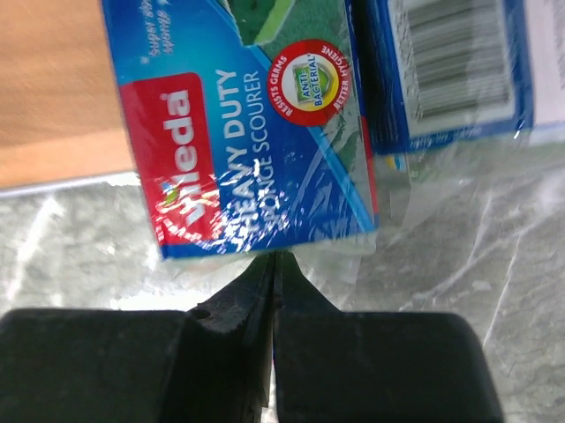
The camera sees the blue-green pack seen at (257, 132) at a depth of 105 millimeters.
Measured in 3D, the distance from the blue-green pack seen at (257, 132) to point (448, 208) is 117 millimeters.
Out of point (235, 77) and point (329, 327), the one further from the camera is point (235, 77).
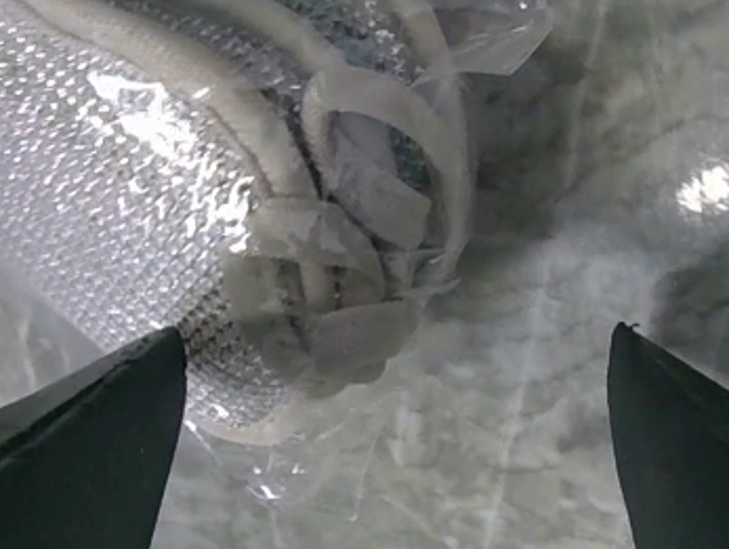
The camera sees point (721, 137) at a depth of 129 millimeters.
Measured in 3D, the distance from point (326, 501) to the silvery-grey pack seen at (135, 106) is 150 millimeters.
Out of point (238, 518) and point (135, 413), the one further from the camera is point (238, 518).
